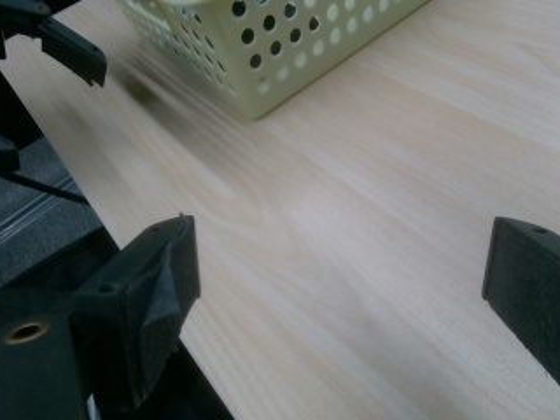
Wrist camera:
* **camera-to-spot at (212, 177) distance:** 9.0 in
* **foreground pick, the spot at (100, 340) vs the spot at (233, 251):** the spot at (100, 340)
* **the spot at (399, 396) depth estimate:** 5.4 in
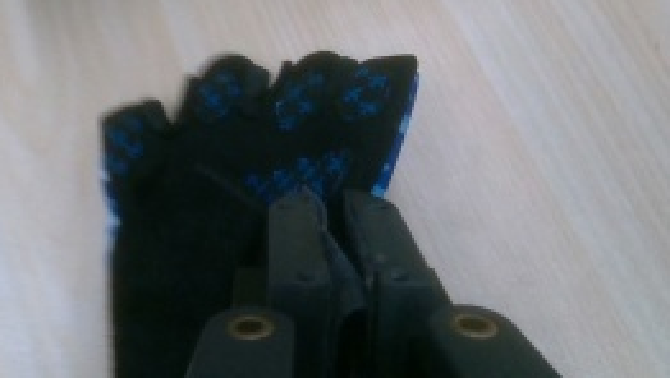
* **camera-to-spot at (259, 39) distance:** 6.7 in
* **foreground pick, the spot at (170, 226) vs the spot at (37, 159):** the spot at (170, 226)
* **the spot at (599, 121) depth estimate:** 6.2 in
